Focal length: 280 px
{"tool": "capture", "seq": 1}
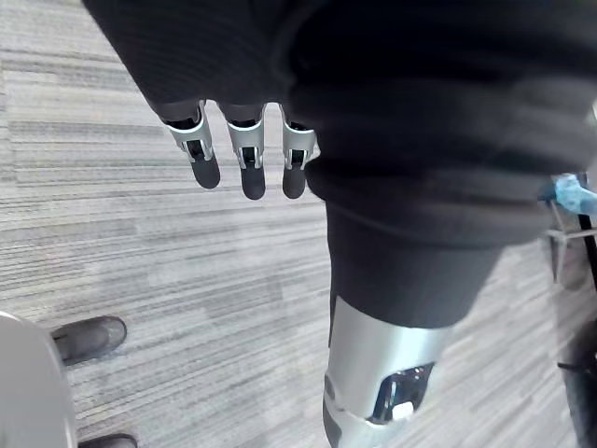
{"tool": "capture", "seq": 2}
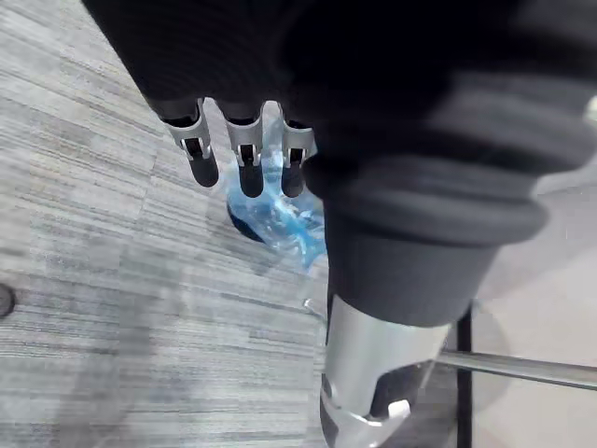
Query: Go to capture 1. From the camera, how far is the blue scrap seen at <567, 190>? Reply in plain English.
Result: Maybe 1054 millimeters.
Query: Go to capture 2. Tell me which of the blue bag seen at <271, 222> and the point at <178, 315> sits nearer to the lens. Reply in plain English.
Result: I'd say the blue bag seen at <271, 222>.
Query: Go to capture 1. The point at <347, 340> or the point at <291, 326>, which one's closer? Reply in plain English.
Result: the point at <347, 340>
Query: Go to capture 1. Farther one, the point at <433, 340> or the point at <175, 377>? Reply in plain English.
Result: That's the point at <175, 377>.
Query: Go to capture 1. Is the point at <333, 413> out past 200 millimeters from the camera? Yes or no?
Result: no
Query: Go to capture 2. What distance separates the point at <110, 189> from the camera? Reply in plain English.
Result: Somewhere near 529 millimeters.
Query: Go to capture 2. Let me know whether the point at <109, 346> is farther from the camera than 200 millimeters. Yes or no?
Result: yes
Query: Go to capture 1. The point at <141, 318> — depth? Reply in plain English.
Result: Maybe 525 millimeters.
